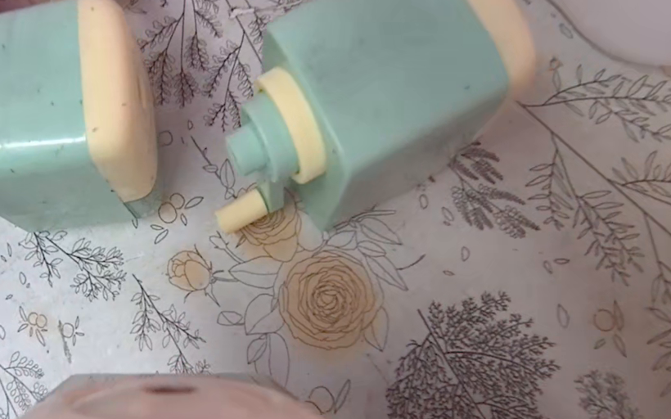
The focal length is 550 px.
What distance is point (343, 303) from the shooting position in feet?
0.76

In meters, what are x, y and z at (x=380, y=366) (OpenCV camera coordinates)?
(0.016, 0.058, 0.228)

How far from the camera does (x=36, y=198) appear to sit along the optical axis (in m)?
0.17

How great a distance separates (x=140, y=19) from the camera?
252 millimetres

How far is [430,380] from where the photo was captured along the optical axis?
23.0 cm

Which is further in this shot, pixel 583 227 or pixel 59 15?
pixel 583 227

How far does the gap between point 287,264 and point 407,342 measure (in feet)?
0.18

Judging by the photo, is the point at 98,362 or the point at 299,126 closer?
the point at 299,126

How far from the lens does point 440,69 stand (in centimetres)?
17.4

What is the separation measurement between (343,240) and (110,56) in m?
0.12

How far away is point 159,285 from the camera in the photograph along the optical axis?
0.728ft

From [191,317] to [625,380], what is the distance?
16.2 cm

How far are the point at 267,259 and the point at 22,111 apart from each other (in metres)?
0.11

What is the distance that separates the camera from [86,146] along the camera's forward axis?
156mm

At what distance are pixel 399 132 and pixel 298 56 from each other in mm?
35

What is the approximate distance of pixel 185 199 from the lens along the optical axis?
23.3 cm

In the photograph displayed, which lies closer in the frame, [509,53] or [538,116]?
[509,53]

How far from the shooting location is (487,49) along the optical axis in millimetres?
177

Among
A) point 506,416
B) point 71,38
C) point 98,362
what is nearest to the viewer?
point 71,38

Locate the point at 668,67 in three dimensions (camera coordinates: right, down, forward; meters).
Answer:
(0.123, -0.050, 0.276)

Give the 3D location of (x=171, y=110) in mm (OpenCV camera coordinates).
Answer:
(-73, -42, 242)

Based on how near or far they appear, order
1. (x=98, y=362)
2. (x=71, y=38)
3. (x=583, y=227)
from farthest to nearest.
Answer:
(x=583, y=227), (x=98, y=362), (x=71, y=38)

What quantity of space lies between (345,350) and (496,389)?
5.6 cm
